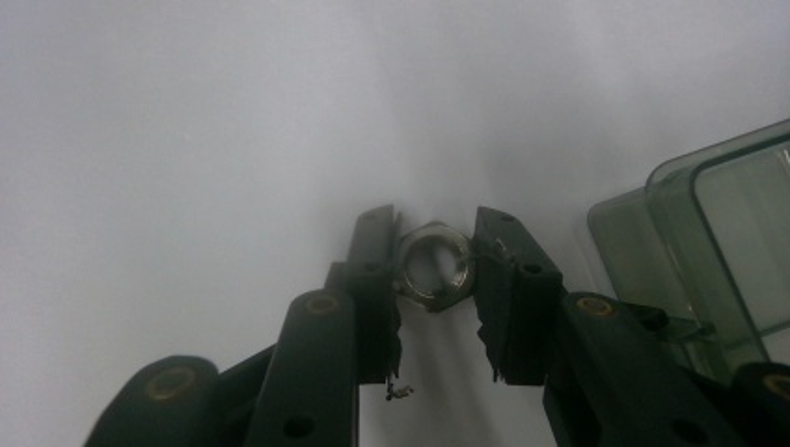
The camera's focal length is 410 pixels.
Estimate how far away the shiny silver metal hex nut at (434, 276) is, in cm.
9.3
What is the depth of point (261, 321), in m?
0.11
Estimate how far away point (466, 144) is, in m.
0.12
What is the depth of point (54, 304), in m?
0.11
